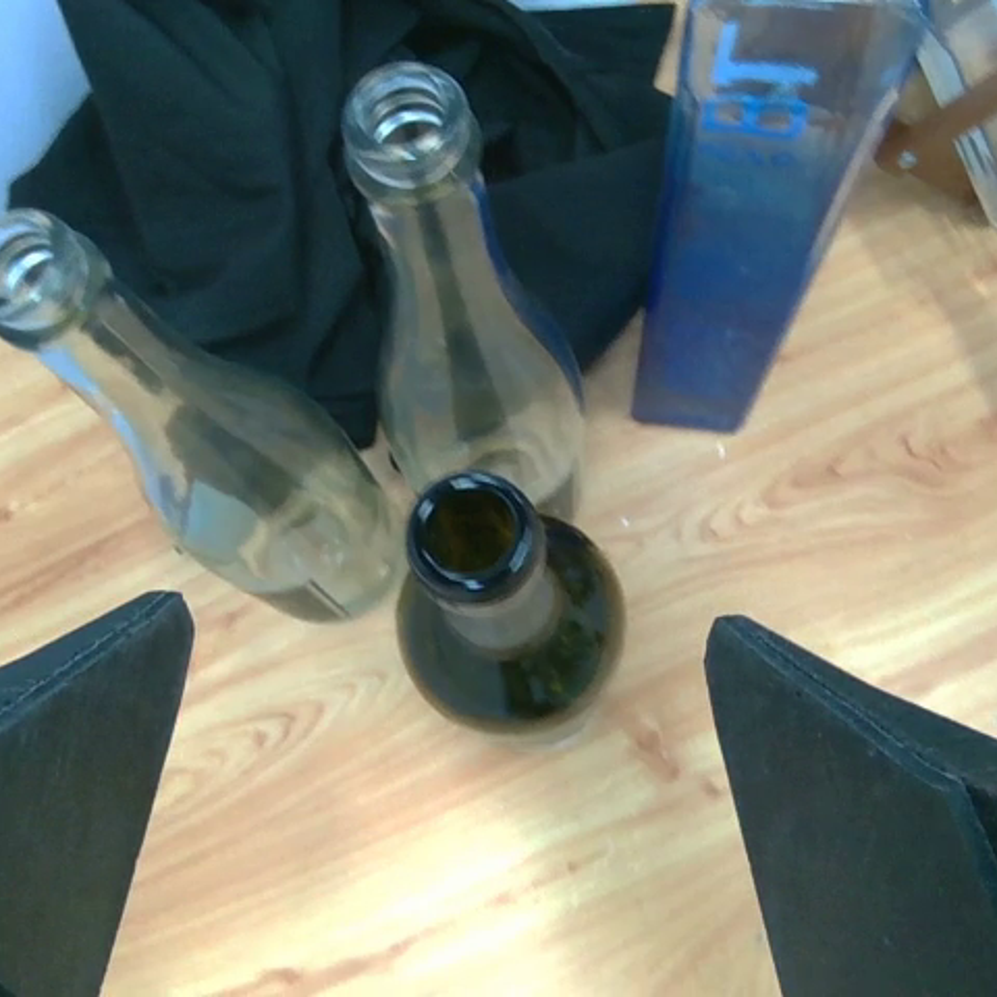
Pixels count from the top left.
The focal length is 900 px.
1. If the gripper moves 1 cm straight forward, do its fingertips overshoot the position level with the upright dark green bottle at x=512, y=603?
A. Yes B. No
B
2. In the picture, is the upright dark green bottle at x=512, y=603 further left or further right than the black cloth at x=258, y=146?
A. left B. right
B
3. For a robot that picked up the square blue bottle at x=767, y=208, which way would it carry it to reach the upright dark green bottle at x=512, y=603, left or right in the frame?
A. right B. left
B
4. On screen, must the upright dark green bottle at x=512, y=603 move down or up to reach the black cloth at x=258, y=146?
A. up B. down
A
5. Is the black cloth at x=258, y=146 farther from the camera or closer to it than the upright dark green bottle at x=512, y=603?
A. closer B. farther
B
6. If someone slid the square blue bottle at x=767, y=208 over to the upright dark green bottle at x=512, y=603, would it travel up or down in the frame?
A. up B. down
B
